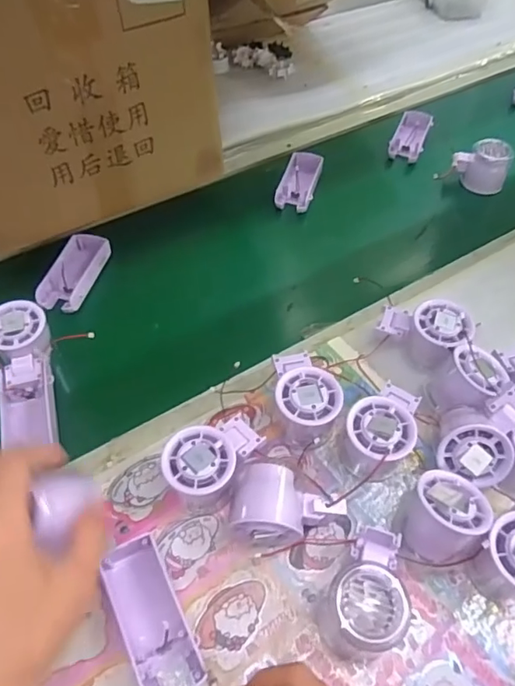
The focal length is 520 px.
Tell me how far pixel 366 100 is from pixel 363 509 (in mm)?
677

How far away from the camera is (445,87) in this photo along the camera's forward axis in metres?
0.880

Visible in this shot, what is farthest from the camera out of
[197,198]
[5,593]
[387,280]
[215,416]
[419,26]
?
[419,26]

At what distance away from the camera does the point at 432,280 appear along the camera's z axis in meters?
0.638

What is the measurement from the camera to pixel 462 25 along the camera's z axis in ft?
3.447

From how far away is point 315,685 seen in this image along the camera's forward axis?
0.333m

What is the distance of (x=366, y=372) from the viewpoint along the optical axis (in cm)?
52.5

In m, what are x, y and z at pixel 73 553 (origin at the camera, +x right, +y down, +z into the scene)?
(-0.107, 0.122, 0.302)

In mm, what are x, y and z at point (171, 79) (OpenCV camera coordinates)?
(-94, -289, 573)

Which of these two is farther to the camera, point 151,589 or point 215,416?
point 215,416

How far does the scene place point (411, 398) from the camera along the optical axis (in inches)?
18.84

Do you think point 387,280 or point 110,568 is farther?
point 387,280

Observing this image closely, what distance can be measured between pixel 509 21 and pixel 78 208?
0.959 metres

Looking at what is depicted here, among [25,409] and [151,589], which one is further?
[25,409]

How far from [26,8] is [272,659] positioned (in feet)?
1.901

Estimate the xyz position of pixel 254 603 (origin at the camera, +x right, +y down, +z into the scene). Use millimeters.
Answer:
(-2, 202, 404)

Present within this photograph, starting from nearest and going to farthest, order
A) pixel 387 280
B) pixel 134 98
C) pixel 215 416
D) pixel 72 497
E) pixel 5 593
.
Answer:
pixel 5 593 < pixel 72 497 < pixel 215 416 < pixel 134 98 < pixel 387 280

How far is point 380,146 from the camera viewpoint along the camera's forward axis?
2.598 feet

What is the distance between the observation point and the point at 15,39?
1.564 feet

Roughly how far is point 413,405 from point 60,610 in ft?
1.074

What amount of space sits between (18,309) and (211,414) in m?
0.221

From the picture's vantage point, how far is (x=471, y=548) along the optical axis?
389 mm

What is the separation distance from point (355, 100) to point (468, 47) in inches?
12.67
